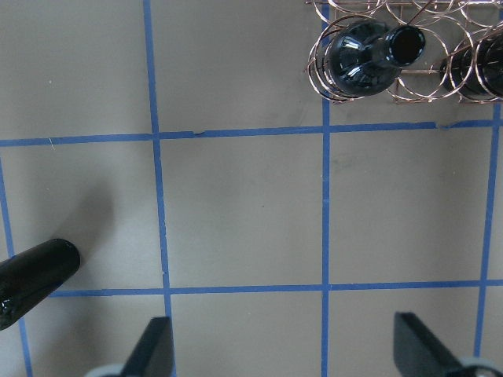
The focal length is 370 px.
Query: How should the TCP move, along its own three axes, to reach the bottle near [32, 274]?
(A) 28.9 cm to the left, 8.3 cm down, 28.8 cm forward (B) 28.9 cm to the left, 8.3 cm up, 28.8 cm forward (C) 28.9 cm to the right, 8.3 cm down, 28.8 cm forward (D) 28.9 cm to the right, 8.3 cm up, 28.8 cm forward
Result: A
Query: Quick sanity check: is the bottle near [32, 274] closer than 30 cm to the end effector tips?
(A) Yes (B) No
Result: B
